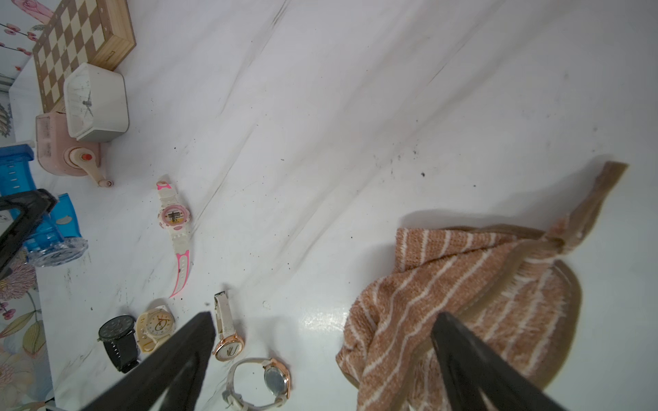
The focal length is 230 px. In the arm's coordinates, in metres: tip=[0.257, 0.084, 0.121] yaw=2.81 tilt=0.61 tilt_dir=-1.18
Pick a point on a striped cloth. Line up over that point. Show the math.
Striped cloth: pixel (463, 285)
Where the gripper would land: (377, 259)
Gap right in the picture ~ 0.060 m
Gap up in the picture ~ -0.005 m
Picture right, in the arm's axes = (cos(yaw), sin(yaw)) = (cos(2.81), sin(2.81)) = (-0.946, 0.326)
Picture up, in the arm's axes = (-sin(yaw), cos(yaw)) = (-0.326, -0.946)
Move = gap right * picture right + gap up * picture up = 0.060 * (-0.946, 0.326) + (-0.005) * (-0.326, -0.946) = (-0.055, 0.024) m
Goal = tip + move = (0.257, 0.084) + (-0.055, 0.024) = (0.202, 0.108) m
Length of the move = sqrt((-0.055)**2 + 0.024**2) = 0.060 m
Lined up before the move (within 0.02 m)? 0.060 >= 0.02, so no
